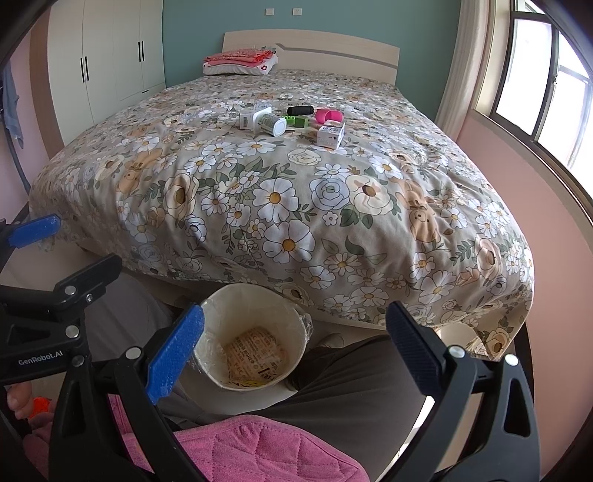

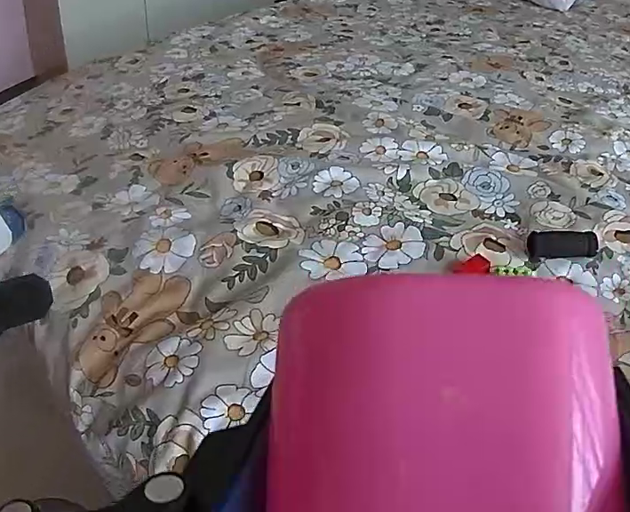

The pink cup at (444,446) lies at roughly 7.7 cm from the camera.
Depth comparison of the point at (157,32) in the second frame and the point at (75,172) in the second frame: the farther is the point at (157,32) in the second frame.
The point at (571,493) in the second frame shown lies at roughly 7.2 cm from the camera.
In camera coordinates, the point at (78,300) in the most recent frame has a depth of 59.6 cm.
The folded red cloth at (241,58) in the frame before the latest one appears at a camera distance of 145.0 cm.
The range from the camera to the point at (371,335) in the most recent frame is 8.5 cm.
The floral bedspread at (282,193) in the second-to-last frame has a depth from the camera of 36.1 cm.
